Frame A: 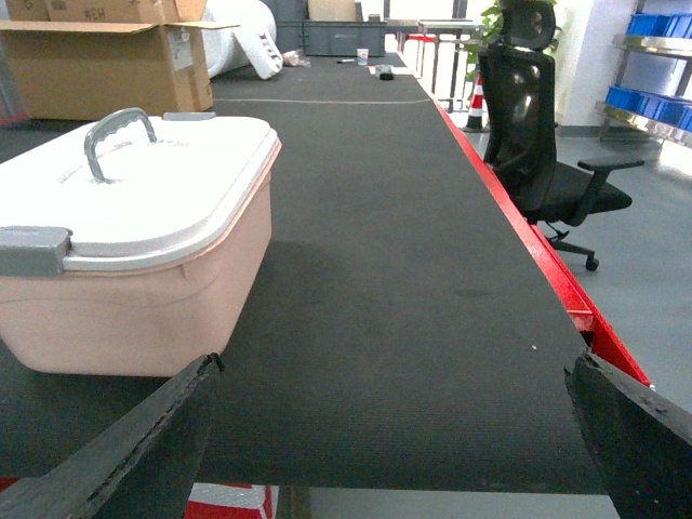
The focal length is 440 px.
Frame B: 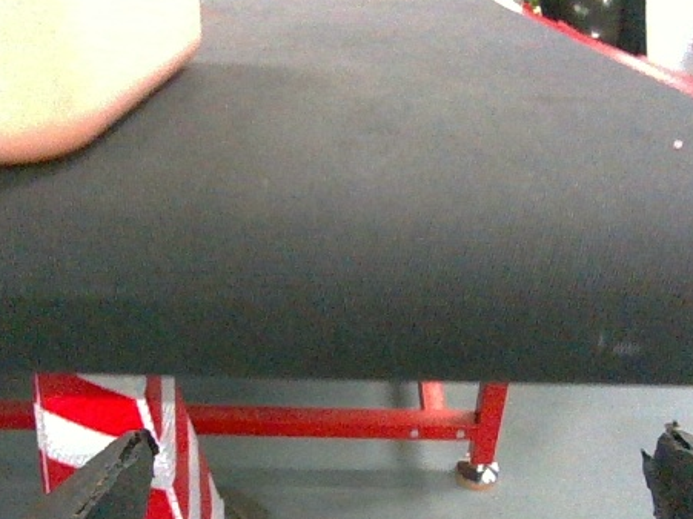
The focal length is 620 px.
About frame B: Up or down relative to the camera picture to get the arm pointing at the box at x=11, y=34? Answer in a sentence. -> For the fingers to point right at the box at x=11, y=34, the wrist-cam view says move up.
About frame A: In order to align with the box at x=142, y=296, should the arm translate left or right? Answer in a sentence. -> The box at x=142, y=296 lies to the gripper's left.
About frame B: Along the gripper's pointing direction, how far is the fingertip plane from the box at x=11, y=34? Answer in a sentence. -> The gripper's remaining advance to be level with the box at x=11, y=34 is 0.177 meters.
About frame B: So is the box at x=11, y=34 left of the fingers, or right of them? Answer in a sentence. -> The side of the gripper that the box at x=11, y=34 is on is the left.
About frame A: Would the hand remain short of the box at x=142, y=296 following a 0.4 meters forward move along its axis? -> nope
